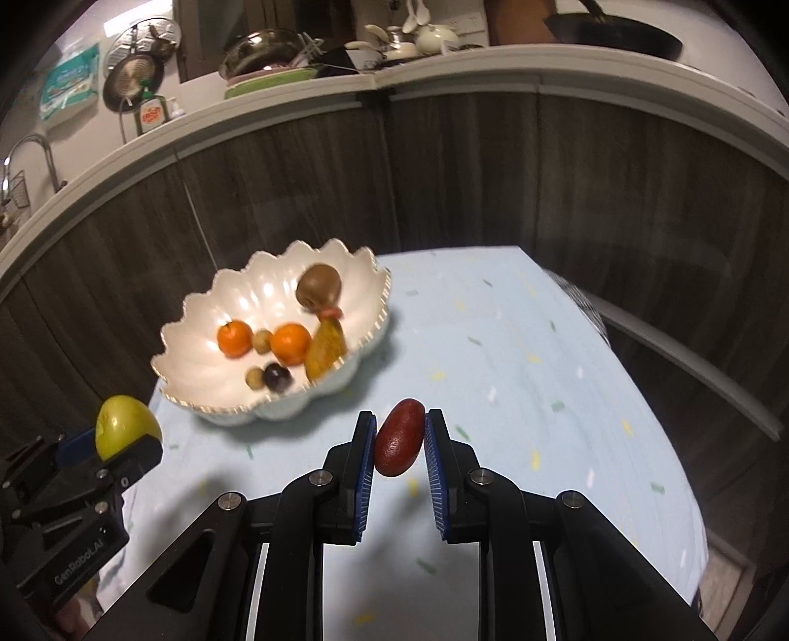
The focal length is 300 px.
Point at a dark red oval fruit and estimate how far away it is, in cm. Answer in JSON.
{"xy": [399, 443], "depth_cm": 10.3}
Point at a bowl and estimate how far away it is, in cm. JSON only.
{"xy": [197, 315], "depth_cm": 34.0}
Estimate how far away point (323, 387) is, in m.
0.24
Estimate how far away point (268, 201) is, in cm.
50.9
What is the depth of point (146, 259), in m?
0.40
